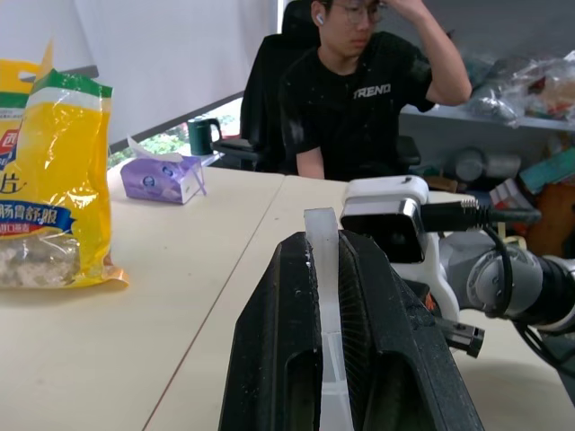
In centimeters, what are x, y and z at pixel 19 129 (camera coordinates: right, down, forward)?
(-31.3, -10.4, 40.4)

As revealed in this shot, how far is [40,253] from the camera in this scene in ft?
1.310

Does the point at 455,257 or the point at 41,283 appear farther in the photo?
the point at 41,283

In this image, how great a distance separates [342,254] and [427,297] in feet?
0.474

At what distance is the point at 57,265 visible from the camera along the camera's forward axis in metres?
0.405

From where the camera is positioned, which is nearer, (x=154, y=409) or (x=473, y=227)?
(x=473, y=227)

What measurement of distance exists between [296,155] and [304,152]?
27mm

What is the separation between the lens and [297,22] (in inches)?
46.88

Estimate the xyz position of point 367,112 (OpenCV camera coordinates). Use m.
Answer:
(0.215, -0.287, 0.954)

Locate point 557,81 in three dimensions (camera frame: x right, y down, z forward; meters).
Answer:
(0.982, -0.503, 1.272)

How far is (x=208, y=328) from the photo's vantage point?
391mm

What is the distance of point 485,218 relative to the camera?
0.177 m

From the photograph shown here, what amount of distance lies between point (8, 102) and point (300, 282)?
0.557 meters

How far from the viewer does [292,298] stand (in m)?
0.068

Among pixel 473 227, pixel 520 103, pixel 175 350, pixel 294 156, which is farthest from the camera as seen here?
pixel 520 103

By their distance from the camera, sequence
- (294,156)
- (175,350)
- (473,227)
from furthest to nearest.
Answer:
(294,156) → (175,350) → (473,227)

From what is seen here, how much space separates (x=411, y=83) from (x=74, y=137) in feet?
2.657

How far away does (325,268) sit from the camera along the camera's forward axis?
9.3 cm

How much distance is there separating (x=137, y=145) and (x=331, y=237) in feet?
1.996

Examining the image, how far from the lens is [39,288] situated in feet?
1.349

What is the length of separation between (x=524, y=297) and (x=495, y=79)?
139.3cm

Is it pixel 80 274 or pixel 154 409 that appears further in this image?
pixel 80 274

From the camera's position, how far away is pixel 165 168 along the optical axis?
0.611m
